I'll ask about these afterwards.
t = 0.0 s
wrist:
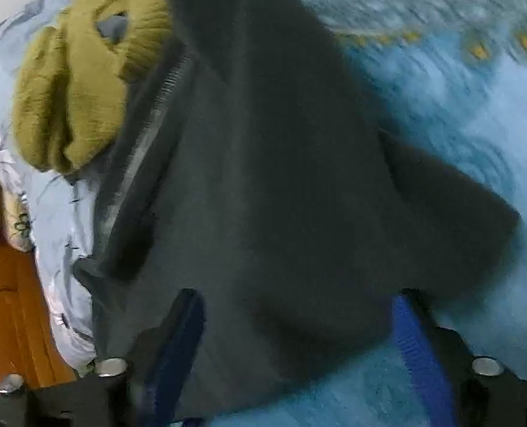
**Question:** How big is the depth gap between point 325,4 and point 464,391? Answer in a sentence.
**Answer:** In this image, point 325,4 is behind point 464,391 by roughly 0.139 m.

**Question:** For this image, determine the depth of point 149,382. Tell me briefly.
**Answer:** The camera is separated from point 149,382 by 0.075 m.

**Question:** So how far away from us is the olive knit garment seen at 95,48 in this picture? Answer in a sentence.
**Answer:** Along the camera's viewing axis, the olive knit garment seen at 95,48 is 0.304 m out.

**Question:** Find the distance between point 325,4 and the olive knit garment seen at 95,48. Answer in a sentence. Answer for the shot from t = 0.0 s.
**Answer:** The real-world distance between point 325,4 and the olive knit garment seen at 95,48 is approximately 0.228 m.

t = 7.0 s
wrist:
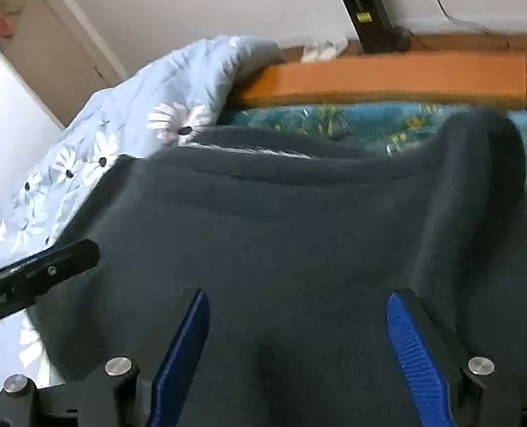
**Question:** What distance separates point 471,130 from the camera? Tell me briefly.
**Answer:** Point 471,130 is at a depth of 0.142 m.

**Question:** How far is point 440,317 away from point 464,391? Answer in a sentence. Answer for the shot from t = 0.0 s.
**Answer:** The vector from point 440,317 to point 464,391 has a length of 0.104 m.

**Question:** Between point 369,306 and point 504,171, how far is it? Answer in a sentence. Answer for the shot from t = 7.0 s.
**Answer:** The vector from point 504,171 to point 369,306 has a length of 0.087 m.

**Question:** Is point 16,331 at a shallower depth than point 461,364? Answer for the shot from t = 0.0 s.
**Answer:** No

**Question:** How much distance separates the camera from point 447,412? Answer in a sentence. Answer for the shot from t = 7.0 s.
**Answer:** From where the picture was taken, point 447,412 is about 0.061 m away.

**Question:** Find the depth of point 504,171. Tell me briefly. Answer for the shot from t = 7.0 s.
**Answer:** Measured from the camera, point 504,171 is 0.138 m away.

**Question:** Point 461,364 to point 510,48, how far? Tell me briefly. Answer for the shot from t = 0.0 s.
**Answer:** Point 461,364 and point 510,48 sit about 0.137 m from each other.

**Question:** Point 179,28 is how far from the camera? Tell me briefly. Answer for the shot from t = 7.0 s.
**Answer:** The range from the camera to point 179,28 is 2.136 m.

